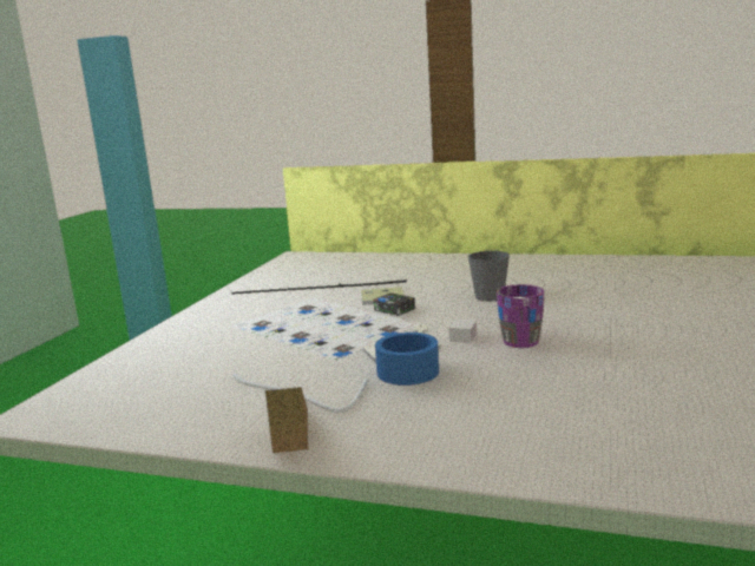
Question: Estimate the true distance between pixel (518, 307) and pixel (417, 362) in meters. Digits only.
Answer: 0.203

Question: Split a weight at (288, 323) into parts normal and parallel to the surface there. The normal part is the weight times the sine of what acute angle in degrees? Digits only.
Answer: 90

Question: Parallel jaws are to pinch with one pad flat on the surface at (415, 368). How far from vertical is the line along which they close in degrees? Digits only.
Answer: 90

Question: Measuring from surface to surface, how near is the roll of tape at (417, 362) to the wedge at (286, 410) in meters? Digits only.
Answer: 0.129

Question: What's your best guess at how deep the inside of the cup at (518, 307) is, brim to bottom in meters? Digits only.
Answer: 0.081

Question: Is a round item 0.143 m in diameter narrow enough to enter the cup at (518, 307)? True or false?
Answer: false

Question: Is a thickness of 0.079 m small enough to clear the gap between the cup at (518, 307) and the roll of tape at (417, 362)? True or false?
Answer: true

